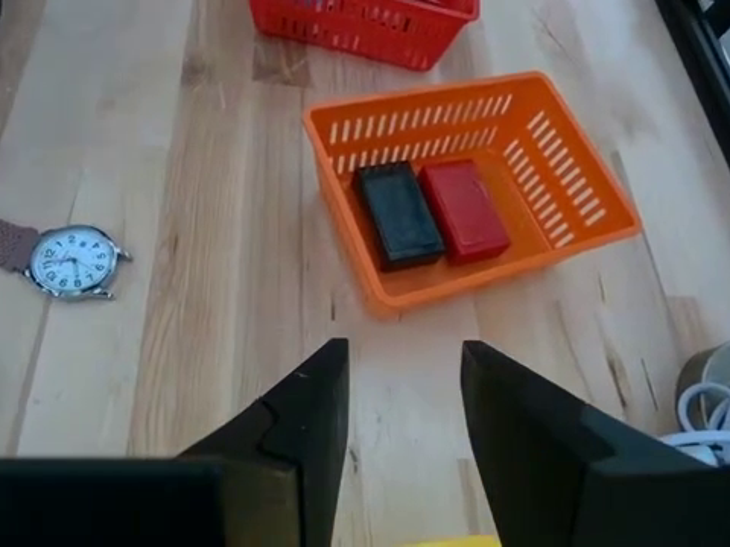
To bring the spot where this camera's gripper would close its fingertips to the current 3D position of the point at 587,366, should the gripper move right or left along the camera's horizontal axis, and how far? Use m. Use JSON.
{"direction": "right", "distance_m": 0.118}

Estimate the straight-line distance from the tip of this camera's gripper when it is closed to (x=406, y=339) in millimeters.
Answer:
159

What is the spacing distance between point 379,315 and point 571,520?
0.20m

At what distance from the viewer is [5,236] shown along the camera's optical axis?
0.24m

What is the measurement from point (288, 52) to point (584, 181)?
210 mm

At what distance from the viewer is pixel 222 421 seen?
0.23m

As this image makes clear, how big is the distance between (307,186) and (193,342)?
0.370 feet

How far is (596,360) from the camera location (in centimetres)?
28.6

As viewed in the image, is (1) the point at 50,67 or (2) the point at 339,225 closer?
(2) the point at 339,225

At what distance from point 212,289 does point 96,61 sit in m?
0.17

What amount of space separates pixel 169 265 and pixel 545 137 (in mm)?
227

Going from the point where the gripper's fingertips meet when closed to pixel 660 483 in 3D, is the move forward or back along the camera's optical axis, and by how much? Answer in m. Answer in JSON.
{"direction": "back", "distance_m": 0.064}

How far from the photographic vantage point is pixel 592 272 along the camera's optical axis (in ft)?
1.02

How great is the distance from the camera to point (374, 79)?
343 mm

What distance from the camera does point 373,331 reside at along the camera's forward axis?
26.5cm

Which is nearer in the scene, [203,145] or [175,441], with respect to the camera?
[175,441]

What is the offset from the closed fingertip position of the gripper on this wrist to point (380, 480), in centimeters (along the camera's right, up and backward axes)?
(-0.2, -7.9, -12.4)

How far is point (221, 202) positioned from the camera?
278mm

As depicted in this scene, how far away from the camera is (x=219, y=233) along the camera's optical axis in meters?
0.27

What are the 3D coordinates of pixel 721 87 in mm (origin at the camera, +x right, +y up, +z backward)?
(288, 150, -400)

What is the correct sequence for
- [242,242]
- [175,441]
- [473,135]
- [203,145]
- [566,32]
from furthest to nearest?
[566,32], [473,135], [203,145], [242,242], [175,441]

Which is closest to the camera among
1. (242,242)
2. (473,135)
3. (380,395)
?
(380,395)

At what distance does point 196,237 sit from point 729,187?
38.3 centimetres

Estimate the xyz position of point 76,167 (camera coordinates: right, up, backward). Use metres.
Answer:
(-0.159, 0.058, -0.269)

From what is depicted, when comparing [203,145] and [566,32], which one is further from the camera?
[566,32]

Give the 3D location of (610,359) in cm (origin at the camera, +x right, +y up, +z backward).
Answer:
(14.3, -5.0, -28.8)

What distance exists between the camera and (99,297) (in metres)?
0.24
